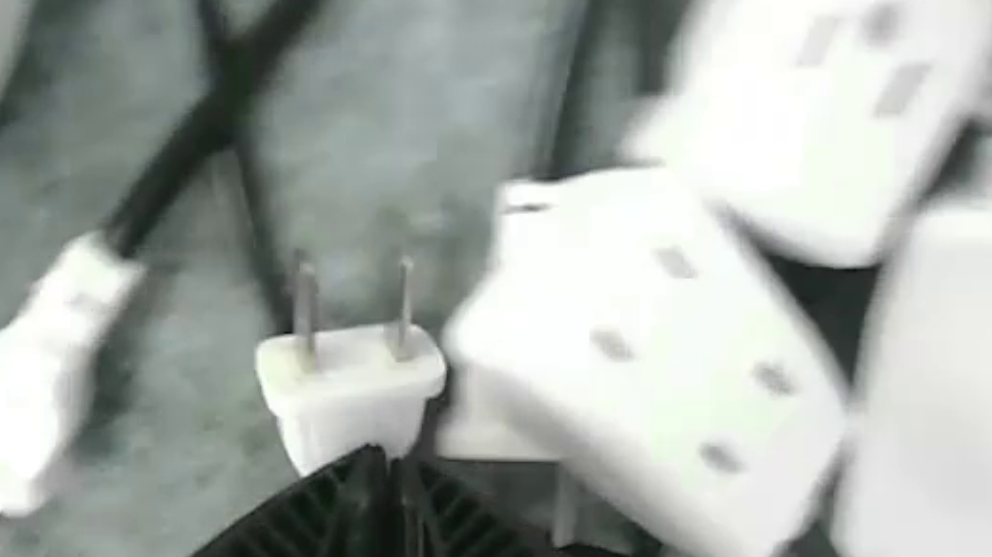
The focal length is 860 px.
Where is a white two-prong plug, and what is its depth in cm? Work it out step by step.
Pixel: (350, 388)
Edges: (259, 375), (433, 341)
Apparent size = sqrt((433 - 259)^2 + (375 - 341)^2) = 177 px
Actual size: about 2.5 cm
Distance = focal length * actual size / apparent size = 860 * 2.5 / 177 = 12.1 cm
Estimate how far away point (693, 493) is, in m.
0.10
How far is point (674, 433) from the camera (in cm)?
10.1
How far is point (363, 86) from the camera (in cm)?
11.9
